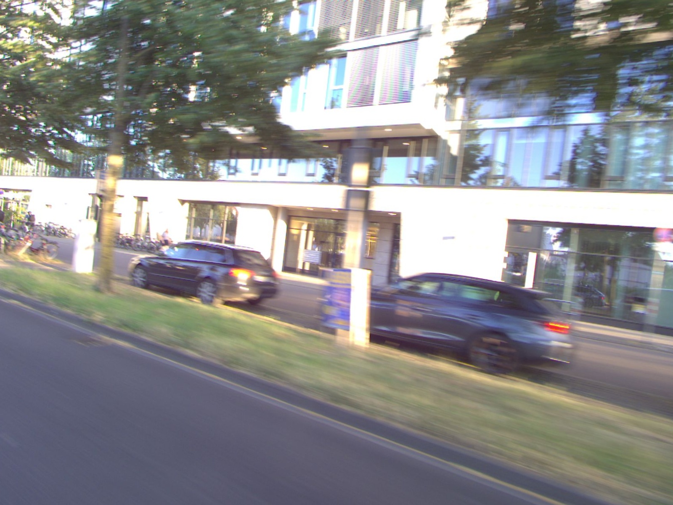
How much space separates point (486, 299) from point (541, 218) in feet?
36.8

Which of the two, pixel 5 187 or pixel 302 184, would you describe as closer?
pixel 302 184

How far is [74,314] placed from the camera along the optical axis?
666cm

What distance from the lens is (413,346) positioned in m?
7.95

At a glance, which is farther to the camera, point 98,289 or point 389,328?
point 98,289

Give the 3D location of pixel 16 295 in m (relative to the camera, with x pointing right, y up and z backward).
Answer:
(-5.96, -0.77, -7.64)

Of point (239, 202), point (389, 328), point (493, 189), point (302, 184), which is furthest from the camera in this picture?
point (239, 202)

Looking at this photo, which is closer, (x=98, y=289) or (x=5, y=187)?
(x=98, y=289)

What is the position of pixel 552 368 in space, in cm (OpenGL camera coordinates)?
(325, -167, -623)

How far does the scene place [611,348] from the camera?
10.8m

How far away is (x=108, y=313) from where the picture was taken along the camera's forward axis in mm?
6751

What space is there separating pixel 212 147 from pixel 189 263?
266 cm

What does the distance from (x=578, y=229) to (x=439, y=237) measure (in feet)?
17.3

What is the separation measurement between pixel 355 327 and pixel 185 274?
5.37m

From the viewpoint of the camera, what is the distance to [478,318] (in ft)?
21.5

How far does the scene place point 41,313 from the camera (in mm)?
6968

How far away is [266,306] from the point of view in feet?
36.3

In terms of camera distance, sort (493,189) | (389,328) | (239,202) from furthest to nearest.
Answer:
(239,202) → (493,189) → (389,328)

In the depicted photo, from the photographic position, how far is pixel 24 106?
1406 cm

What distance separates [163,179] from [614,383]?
92.6 ft

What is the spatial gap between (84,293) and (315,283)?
462 inches

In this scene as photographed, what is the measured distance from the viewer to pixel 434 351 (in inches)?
307

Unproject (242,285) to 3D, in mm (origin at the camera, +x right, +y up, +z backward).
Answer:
(-2100, -711, -9249)
